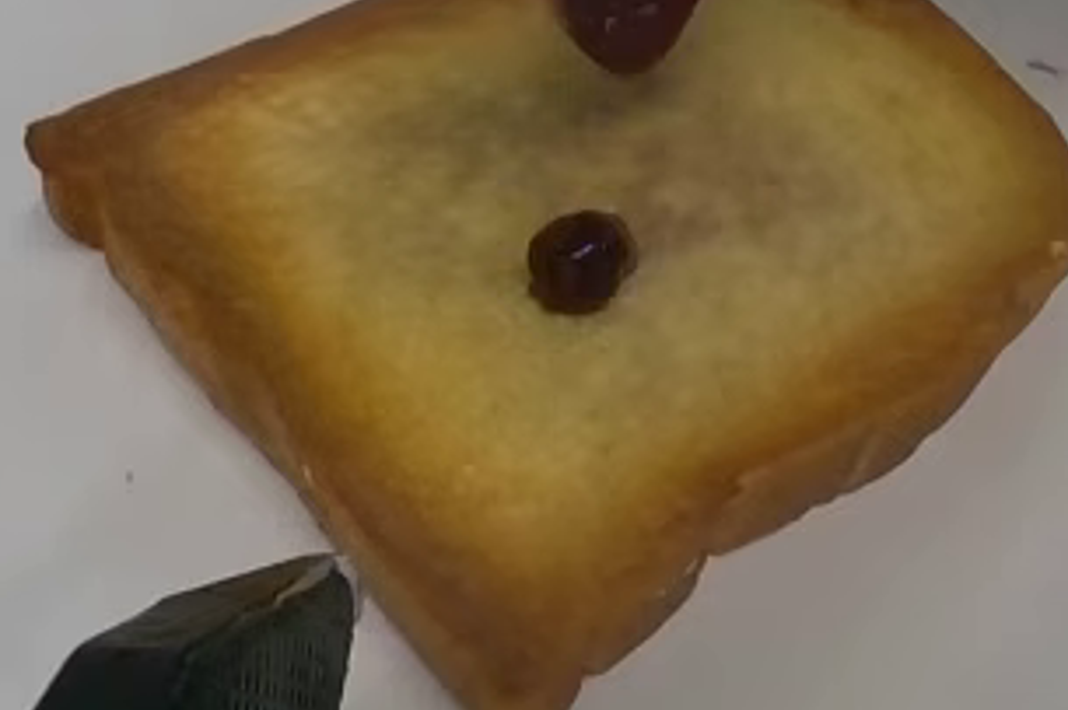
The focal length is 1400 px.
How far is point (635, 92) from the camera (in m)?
0.22
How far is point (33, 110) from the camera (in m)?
0.22
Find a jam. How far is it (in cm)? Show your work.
Pixel: (586, 253)
Opposite edges: (530, 262), (635, 262)
Size in pixels = 635 - 530 = 105 px
True size ≈ 1.5 cm
Distance from the camera = focal length · true size / size in pixels = 1400 · 1.5 / 105 = 20.0 cm
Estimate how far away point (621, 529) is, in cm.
17.2
